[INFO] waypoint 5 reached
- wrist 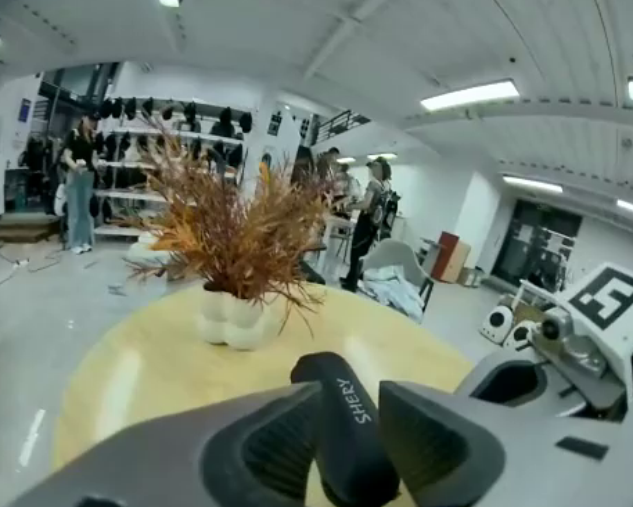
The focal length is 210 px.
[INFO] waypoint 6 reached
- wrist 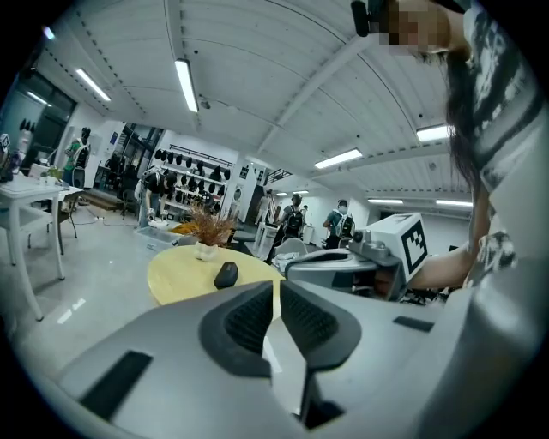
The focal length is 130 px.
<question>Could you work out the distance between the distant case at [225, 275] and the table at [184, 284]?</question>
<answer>I'd say 0.138 m.</answer>
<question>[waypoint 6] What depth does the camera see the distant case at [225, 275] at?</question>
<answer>Somewhere near 0.403 m.</answer>
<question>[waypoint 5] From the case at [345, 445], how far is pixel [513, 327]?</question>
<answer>I get 2.633 m.</answer>
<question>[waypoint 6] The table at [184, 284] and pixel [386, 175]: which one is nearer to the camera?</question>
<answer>That would be the table at [184, 284].</answer>
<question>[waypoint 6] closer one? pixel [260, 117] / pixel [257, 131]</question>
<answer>Pixel [260, 117] is the nearer one.</answer>
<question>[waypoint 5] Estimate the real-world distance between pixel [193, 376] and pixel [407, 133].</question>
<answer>roughly 4.372 m</answer>
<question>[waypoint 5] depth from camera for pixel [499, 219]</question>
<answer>Depth: 3.666 m.</answer>
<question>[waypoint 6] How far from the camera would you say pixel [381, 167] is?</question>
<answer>Close to 2.416 m.</answer>
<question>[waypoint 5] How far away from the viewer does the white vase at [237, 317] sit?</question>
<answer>0.244 m.</answer>
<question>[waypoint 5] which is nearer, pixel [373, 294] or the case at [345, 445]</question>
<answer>I'd say the case at [345, 445].</answer>
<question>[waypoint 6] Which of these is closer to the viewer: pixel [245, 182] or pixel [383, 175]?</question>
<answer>Pixel [383, 175] is nearer the lens.</answer>
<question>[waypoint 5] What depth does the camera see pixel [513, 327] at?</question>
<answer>That's 1.572 m.</answer>
